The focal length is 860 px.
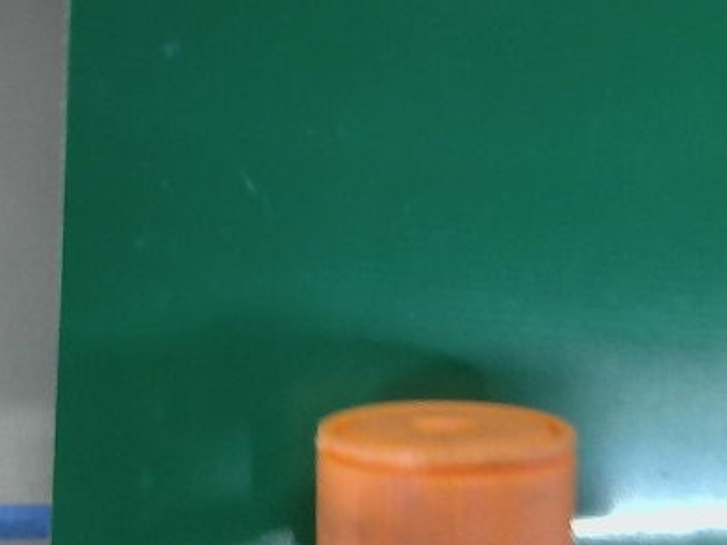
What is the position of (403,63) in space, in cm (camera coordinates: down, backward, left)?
(-3.9, -16.5, -0.7)

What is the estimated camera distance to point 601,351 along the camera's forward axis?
17.2 centimetres

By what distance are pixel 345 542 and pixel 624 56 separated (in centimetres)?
10.6

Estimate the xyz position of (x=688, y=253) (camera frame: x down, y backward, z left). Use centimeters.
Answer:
(-0.4, -17.3, -6.5)

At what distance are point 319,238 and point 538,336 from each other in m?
0.048

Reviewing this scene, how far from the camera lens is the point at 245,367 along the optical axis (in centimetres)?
16.5

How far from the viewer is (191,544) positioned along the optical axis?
165mm

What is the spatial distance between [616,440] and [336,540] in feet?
0.208

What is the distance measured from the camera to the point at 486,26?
167 millimetres

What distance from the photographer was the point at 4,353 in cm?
22.9

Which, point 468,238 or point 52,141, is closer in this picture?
point 468,238

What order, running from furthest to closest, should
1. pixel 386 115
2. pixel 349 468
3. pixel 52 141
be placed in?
pixel 52 141
pixel 386 115
pixel 349 468

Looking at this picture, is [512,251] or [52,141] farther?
[52,141]

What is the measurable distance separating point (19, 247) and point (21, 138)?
0.094ft

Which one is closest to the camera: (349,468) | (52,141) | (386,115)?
(349,468)

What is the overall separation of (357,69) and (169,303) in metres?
0.056

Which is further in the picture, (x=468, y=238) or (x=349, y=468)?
(x=468, y=238)

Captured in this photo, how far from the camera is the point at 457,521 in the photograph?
137 mm

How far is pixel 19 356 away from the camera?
230mm

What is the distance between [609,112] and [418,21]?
0.041m

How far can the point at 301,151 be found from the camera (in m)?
0.164

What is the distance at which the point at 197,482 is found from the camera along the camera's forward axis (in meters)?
0.164

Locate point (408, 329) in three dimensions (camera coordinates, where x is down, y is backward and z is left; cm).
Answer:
(1.1, -16.8, -0.9)
